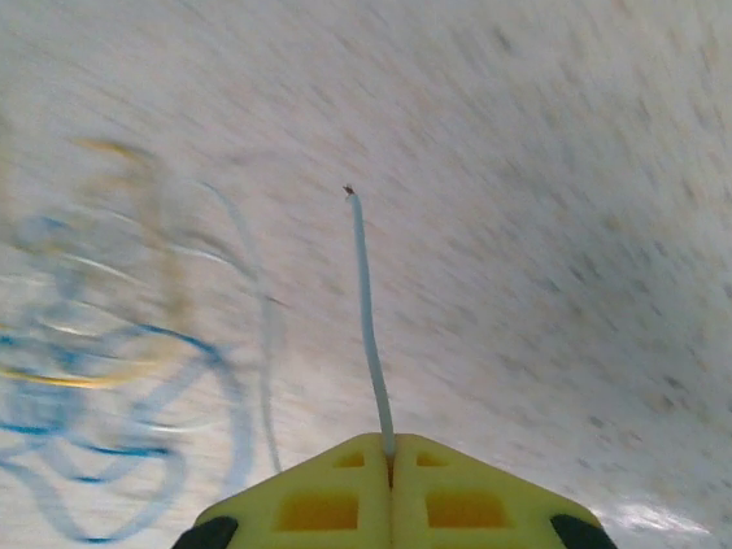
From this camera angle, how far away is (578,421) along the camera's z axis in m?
0.13

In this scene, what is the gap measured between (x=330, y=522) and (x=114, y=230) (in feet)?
0.55

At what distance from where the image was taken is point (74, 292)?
213mm

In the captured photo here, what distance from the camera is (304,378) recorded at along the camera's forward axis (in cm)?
16.7

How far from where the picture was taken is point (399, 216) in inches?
5.96

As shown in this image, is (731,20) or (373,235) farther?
(373,235)

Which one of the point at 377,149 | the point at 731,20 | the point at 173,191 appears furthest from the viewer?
the point at 173,191

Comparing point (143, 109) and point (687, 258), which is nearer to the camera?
point (687, 258)

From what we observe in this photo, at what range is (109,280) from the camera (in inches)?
8.01

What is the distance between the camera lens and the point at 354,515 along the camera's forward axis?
2.78 inches

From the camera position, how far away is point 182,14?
185 millimetres

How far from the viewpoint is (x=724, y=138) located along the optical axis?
0.381 ft

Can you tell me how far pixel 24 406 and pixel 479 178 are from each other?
0.22 meters

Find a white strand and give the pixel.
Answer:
(364, 296)

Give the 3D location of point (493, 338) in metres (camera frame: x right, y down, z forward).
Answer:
(0.036, 0.018, 0.140)

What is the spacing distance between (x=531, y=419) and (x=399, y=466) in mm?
72

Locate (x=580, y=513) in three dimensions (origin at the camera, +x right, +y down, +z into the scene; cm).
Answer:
(2.8, 3.1, 6.4)

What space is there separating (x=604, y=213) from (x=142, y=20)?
179 mm
